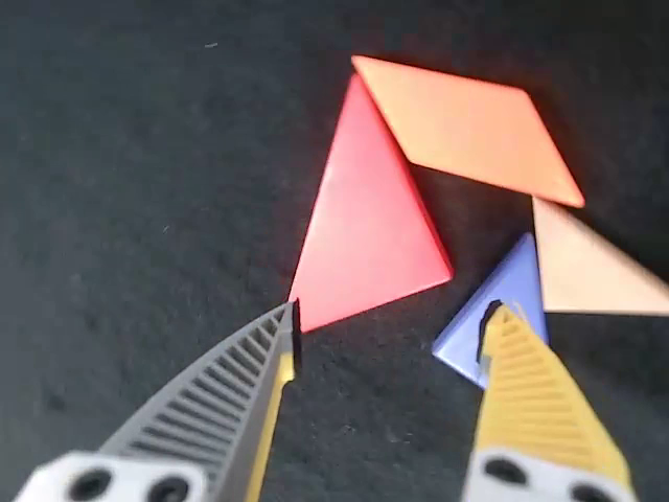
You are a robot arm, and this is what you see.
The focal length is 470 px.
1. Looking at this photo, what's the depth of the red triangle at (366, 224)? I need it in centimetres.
about 15.5 centimetres
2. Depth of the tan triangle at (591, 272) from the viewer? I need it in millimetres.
about 132 millimetres
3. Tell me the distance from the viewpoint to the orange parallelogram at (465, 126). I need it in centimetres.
about 13.4 centimetres
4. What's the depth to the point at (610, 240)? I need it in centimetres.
about 13.4 centimetres
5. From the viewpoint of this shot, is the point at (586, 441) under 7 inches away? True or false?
true
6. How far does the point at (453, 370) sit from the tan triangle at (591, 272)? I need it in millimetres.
about 53 millimetres
